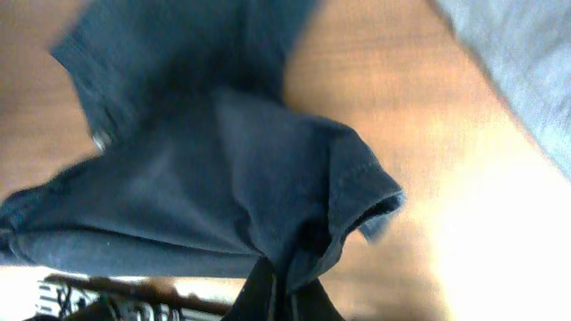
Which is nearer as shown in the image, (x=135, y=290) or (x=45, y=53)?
(x=135, y=290)

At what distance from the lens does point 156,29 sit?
41.1 cm

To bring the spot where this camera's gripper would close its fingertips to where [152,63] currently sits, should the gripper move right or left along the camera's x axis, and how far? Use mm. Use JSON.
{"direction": "left", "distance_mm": 190}

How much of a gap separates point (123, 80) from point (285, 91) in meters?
0.261

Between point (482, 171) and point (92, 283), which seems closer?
point (482, 171)

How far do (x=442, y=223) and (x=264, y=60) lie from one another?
0.907 feet

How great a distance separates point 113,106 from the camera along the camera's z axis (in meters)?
0.451

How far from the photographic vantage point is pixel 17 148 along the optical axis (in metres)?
0.567

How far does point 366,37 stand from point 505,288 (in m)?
0.296

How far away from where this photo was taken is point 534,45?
0.262m

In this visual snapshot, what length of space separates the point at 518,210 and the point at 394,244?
121 mm

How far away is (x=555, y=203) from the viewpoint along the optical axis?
0.267 metres

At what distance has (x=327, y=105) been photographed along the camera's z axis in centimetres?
33.8

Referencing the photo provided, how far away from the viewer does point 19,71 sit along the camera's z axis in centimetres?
55.0

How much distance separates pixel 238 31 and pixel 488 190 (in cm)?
33.6

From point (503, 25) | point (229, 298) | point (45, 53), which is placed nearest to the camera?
point (503, 25)

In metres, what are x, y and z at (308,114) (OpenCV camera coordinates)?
(0.030, -0.053, 0.339)

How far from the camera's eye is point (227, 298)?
40.9 cm

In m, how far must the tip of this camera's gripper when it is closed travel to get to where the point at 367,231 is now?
0.262

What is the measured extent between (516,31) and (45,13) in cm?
69.9

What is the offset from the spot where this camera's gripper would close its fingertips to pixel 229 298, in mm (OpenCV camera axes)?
(-75, 161, 313)

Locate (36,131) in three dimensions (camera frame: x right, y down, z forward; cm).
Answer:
(-46.7, -5.4, 54.3)

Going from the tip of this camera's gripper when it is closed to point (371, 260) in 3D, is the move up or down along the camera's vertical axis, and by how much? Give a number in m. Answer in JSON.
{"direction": "down", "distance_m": 0.081}

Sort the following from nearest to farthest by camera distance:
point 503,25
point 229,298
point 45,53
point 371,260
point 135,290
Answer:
point 503,25 → point 371,260 → point 229,298 → point 135,290 → point 45,53

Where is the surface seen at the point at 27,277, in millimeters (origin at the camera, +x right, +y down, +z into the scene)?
(-519, 239, 583)

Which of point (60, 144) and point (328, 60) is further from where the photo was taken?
point (60, 144)

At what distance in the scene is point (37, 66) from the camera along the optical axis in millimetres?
529
